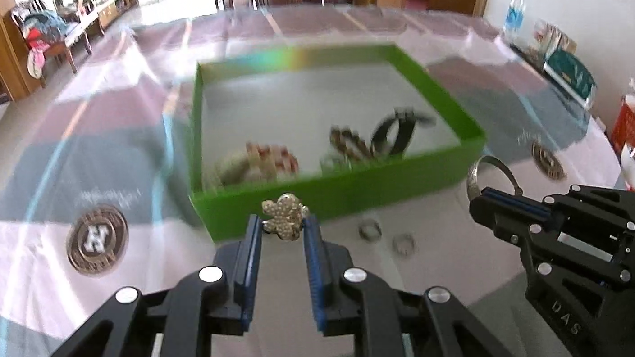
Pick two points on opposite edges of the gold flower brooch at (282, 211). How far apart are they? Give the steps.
Real span ≈ 2.0 cm
Endpoints: (276, 235), (288, 193)
Apparent span = √((288 - 276)² + (235 - 193)²) = 44 px
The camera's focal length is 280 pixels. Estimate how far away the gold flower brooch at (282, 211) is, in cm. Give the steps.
Distance from the camera = focal length × real span / apparent span = 280 × 2.0 / 44 = 12.7 cm
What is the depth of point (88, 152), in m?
0.320
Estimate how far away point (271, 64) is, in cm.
34.3
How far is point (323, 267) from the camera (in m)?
0.086
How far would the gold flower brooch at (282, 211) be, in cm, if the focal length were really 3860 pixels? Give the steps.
Distance from the camera = focal length × real span / apparent span = 3860 × 2.0 / 44 = 175.5 cm
